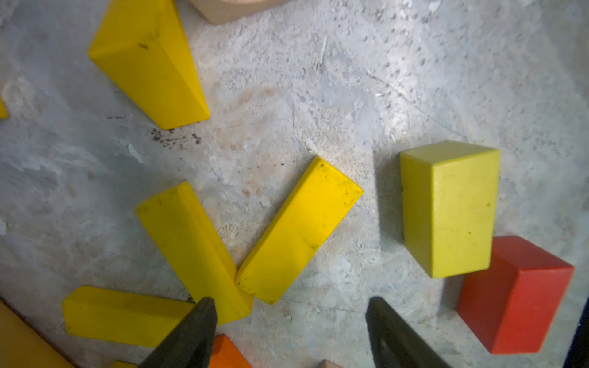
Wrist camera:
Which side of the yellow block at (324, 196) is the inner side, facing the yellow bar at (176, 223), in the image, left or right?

Left.

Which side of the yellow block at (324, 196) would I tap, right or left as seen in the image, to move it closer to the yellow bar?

Right.

